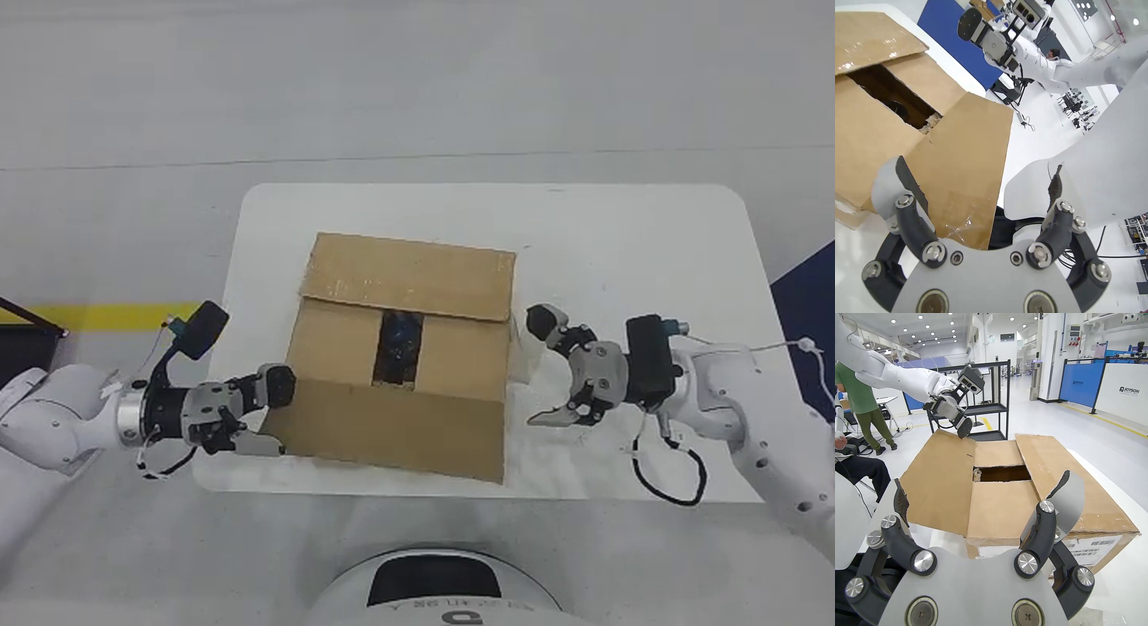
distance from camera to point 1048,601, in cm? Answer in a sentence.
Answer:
From the look of it, point 1048,601 is 5 cm from the camera.
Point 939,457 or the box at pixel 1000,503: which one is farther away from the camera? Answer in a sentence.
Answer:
Measured from the camera, the farther of point 939,457 and the box at pixel 1000,503 is point 939,457.
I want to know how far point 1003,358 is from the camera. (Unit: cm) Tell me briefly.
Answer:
The camera is separated from point 1003,358 by 479 cm.
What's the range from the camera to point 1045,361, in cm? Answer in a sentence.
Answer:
In this image, the depth of point 1045,361 is roughly 395 cm.
